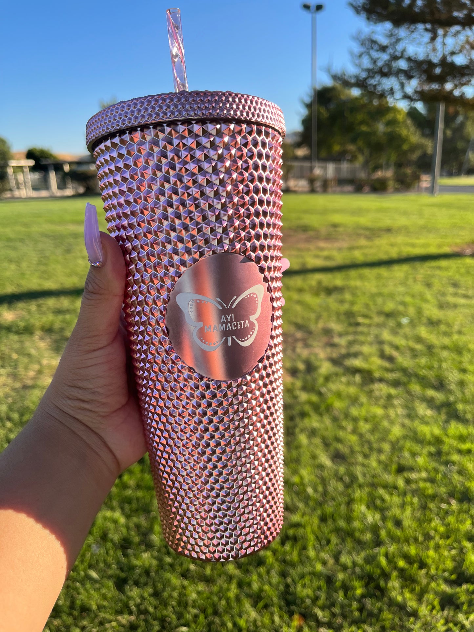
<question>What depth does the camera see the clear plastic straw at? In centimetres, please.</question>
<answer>approximately 26.2 cm</answer>
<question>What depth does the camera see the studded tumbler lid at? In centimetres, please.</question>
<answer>approximately 24.1 cm</answer>
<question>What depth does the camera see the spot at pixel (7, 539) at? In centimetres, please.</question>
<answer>approximately 26.1 cm</answer>
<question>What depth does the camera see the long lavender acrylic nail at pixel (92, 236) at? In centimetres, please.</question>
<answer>approximately 26.1 cm</answer>
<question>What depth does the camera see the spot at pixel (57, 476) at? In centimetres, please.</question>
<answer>approximately 29.7 cm</answer>
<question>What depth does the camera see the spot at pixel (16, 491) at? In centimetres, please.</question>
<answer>approximately 27.6 cm</answer>
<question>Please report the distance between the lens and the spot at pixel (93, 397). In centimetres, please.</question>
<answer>approximately 33.8 cm</answer>
